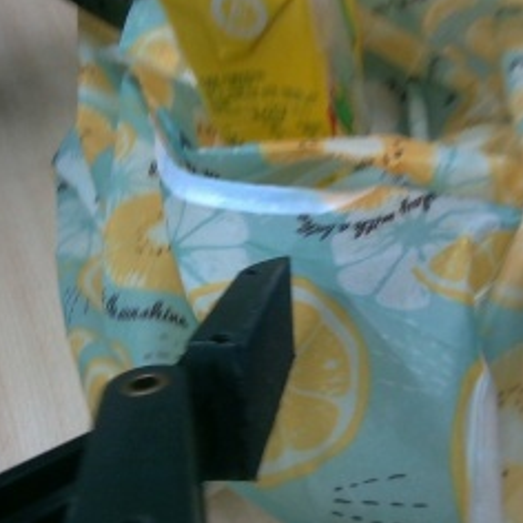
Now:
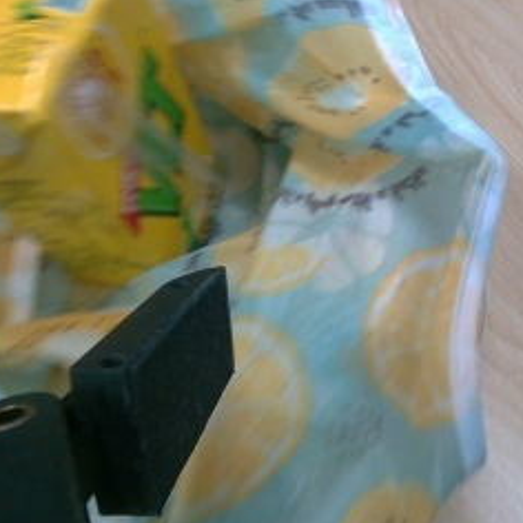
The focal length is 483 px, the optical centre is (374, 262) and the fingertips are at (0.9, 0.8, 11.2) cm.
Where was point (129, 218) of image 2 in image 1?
[330, 117]
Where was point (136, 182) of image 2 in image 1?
[333, 86]
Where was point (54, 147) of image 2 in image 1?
[295, 25]
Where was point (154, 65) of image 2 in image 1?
out of view
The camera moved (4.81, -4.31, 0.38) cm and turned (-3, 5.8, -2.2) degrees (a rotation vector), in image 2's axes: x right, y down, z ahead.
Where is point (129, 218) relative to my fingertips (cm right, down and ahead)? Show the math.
Same point in image 1: (330, 117)
Lens distortion: small
With the camera's turn undone = (330, 117) rotated by (3, -5.8, 2.2) degrees = (285, 84)
Disparity in x = 285 - 129 = 156 px
Pixels from centre = 285 - 374 = -89 px
Depth = (focal length * move right - pixels from centre * move ahead) / disparity = (483 * 4.81 - (-89) * 0.38) / 156 = (2323.23 - (-33.82)) / 156 = 2357.05 / 156 = 15.1 cm
Right of the camera = (x - centre x) * depth / focal length = (129 - 374) * 15.1 / 483 = -7.7 cm
Down from the camera = (y - centre y) * depth / focal length = (218 - 262) * 15.1 / 483 = -1.4 cm
From the fingertips = (right, down, depth) - fingertips = (-7.7, -1.4, 15.1) - (0.9, 0.8, 11.2) = (-8.6, -2.2, 3.9) cm
Between the fingers? no
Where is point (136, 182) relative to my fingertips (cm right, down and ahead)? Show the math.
Same point in image 1: (333, 86)
Lens distortion: small
With the camera's turn undone = (333, 86) rotated by (3, -5.8, 2.2) degrees = (289, 52)
Disparity in x = 289 - 136 = 153 px
Pixels from centre = 289 - 374 = -85 px
Depth = (focal length * move right - pixels from centre * move ahead) / disparity = (483 * 4.81 - (-85) * 0.38) / 153 = (2323.23 - (-32.3)) / 153 = 2355.53 / 153 = 15.4 cm
Right of the camera = (x - centre x) * depth / focal length = (136 - 374) * 15.4 / 483 = -7.6 cm
Down from the camera = (y - centre y) * depth / focal length = (182 - 262) * 15.4 / 483 = -2.6 cm
From the fingertips = (right, down, depth) - fingertips = (-7.6, -2.6, 15.4) - (0.9, 0.8, 11.2) = (-8.5, -3.4, 4.2) cm
Between the fingers? no
